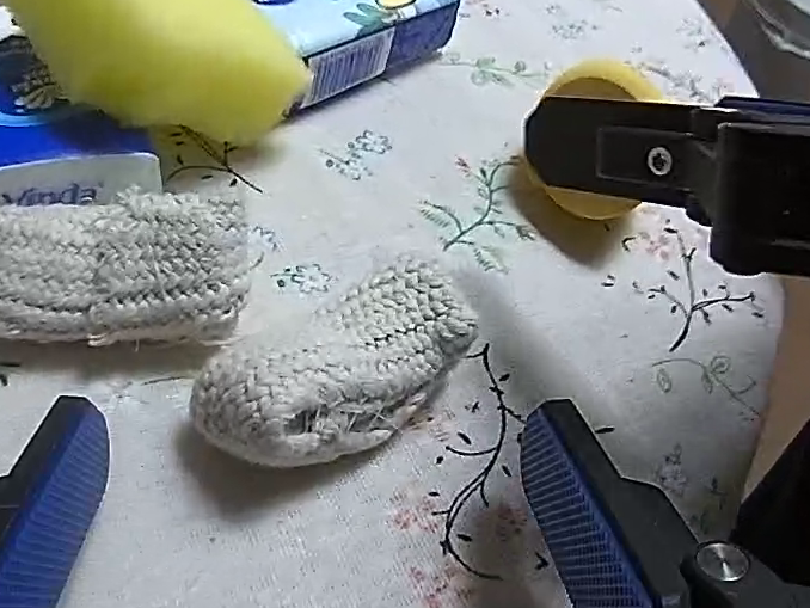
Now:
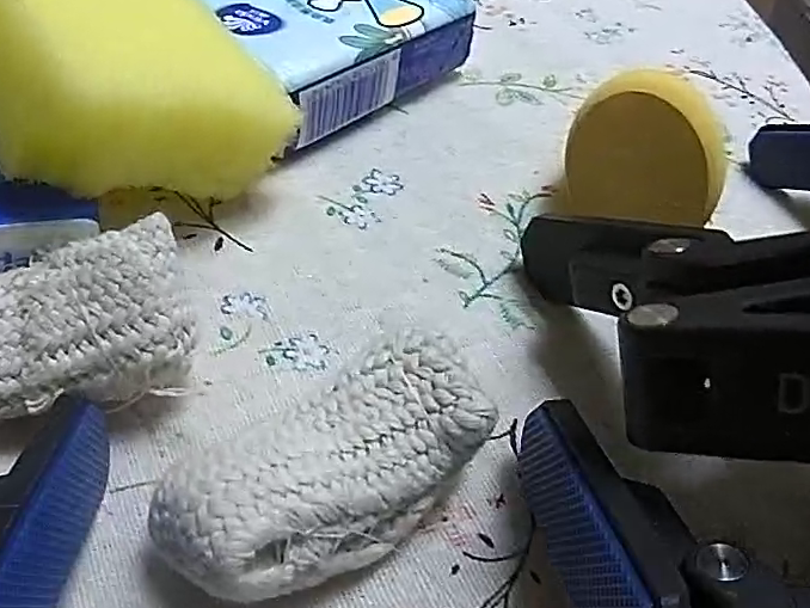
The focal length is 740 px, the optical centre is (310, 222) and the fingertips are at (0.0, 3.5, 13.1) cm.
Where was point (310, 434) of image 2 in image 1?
[330, 331]
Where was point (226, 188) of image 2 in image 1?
[242, 136]
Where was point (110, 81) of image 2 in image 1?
[162, 35]
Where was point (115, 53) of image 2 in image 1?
[167, 10]
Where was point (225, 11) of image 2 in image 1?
out of view
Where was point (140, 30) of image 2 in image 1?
out of view
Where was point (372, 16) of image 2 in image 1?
out of view
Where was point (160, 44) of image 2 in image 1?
[201, 6]
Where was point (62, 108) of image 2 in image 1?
[122, 54]
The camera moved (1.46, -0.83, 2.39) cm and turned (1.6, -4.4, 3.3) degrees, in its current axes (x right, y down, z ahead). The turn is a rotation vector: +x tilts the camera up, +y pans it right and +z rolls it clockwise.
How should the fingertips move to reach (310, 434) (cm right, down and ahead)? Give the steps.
Same point in image 1: (330, 331)
Lens distortion: small
With the camera's turn undone = (330, 331) rotated by (-1.6, 4.4, -3.3) degrees = (394, 350)
Shift in x = 394 - 310 = 84 px
Pixels from centre = 394 - 310 = 84 px
Depth = (focal length × move right - pixels from centre × move ahead) / shift = (740 × 1.46 - 84 × 2.39) / 84 = (1080.4 - 200.76) / 84 = 879.64 / 84 = 10.5 cm
Right of the camera = (x - centre x) × depth / focal length = (310 - 310) × 10.5 / 740 = 0.0 cm
Down from the camera = (y - centre y) × depth / focal length = (434 - 222) × 10.5 / 740 = 3.0 cm
Offset = (right, down, depth) - fingertips = (0.0, 3.0, 10.5) - (0.0, 3.5, 13.1) = (0.0, -0.5, -2.6) cm
Between the fingers? maybe
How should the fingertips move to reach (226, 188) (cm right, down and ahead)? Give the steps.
Same point in image 1: (242, 136)
Lens distortion: small
With the camera's turn undone = (242, 136) rotated by (-1.6, 4.4, -3.3) degrees = (295, 160)
Shift in x = 295 - 226 = 69 px
Pixels from centre = 295 - 310 = -15 px
Depth = (focal length × move right - pixels from centre × move ahead) / shift = (740 × 1.46 - (-15) × 2.39) / 69 = (1080.4 - (-35.85)) / 69 = 1116.25 / 69 = 16.2 cm
Right of the camera = (x - centre x) × depth / focal length = (226 - 310) × 16.2 / 740 = -1.8 cm
Down from the camera = (y - centre y) × depth / focal length = (188 - 222) × 16.2 / 740 = -0.7 cm
Offset = (right, down, depth) - fingertips = (-1.8, -0.7, 16.2) - (0.0, 3.5, 13.1) = (-1.8, -4.2, 3.1) cm
Between the fingers? no
